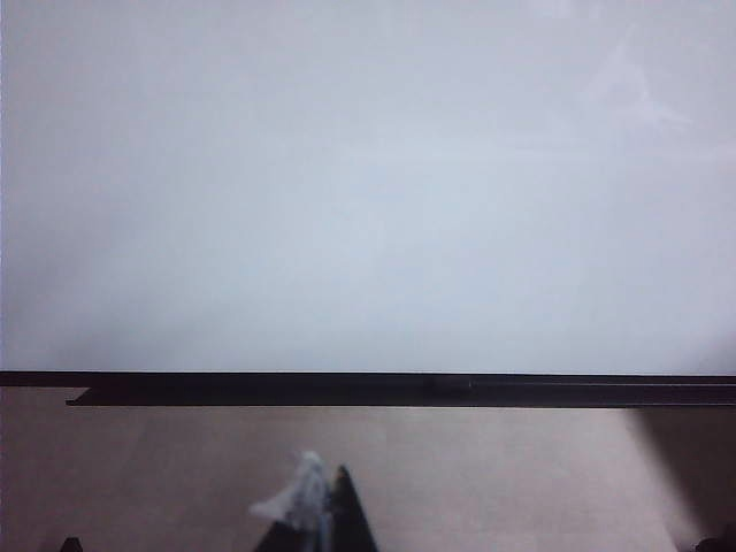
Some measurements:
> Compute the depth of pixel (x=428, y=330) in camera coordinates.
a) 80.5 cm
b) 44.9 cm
b
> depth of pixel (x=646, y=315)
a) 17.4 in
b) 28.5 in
a
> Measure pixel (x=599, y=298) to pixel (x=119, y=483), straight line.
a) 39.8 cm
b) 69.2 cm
a
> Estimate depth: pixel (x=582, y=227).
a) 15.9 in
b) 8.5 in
a
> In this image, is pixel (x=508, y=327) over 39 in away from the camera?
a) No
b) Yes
a
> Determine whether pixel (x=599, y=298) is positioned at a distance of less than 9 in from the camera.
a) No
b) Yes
a
